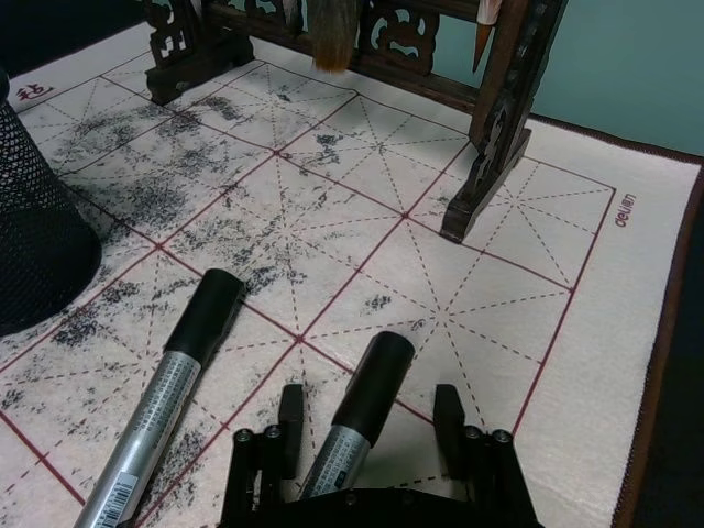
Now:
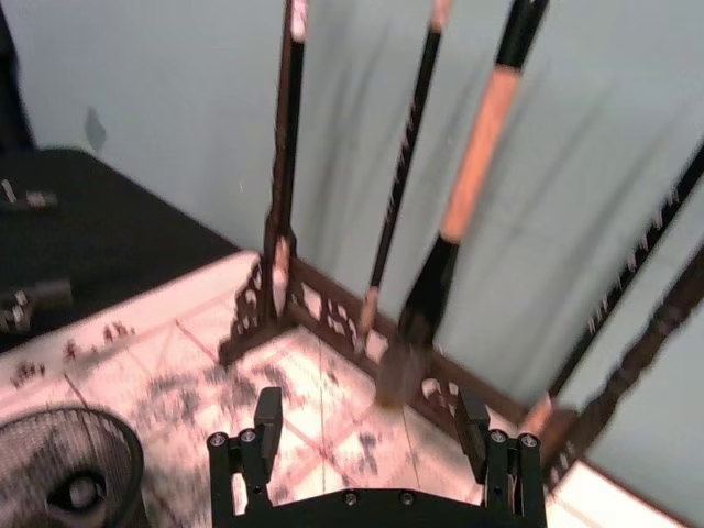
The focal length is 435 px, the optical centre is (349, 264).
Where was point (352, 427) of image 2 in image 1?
[309, 132]
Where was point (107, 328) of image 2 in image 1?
[22, 90]
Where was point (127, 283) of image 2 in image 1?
[38, 51]
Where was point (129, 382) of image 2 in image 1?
[53, 128]
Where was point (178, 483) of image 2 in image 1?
[118, 194]
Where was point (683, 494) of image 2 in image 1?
[683, 133]
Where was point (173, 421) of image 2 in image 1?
[106, 151]
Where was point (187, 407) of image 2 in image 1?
[121, 139]
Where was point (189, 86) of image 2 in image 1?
out of view
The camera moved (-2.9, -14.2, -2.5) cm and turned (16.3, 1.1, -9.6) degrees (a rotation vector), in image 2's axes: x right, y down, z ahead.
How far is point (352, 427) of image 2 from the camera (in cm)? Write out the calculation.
Match in image 1: (309, 132)
Lens distortion: small
Without the rotation = (309, 132) rotated by (-16.3, -1.1, 9.6) degrees = (314, 254)
Disparity in y = 254 − 427 = -173 px
Pixels from centre = 254 − 264 = -10 px
Depth = (focal length × move down − pixels from centre × move ahead) / disparity = (435 × (-14.2) − (-10) × (-2.5)) / (-173) = (-6177 − 25) / (-173) = -6202 / (-173) = 35.8 cm
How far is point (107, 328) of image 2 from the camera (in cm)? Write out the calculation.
Match in image 1: (22, 90)
Lens distortion: small
Without the rotation = (22, 90) rotated by (-16.3, -1.1, 9.6) degrees = (58, 172)
Disparity in y = 172 − 328 = -156 px
Pixels from centre = 172 − 264 = -92 px
Depth = (focal length × move down − pixels from centre × move ahead) / disparity = (435 × (-14.2) − (-92) × (-2.5)) / (-156) = (-6177 − 230) / (-156) = -6407 / (-156) = 41.1 cm
